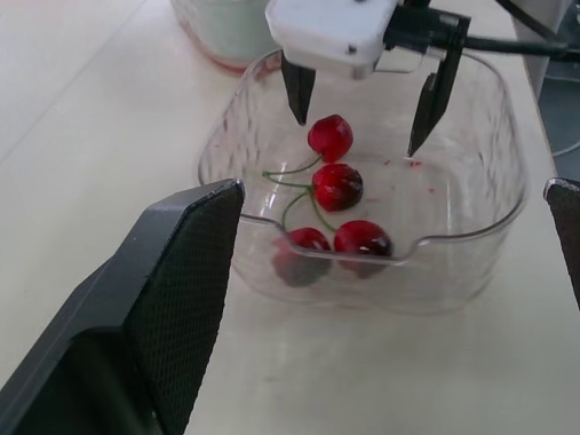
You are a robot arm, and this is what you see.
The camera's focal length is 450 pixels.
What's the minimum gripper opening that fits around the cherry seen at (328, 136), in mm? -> 28
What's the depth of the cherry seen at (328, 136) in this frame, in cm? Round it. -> 29
